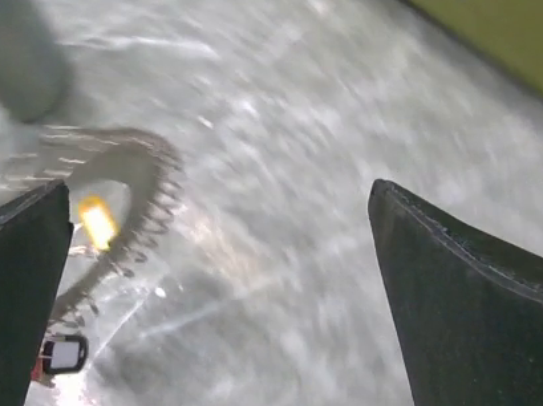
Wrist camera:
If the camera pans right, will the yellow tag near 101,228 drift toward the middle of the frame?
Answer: no
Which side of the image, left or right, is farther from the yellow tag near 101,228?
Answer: right
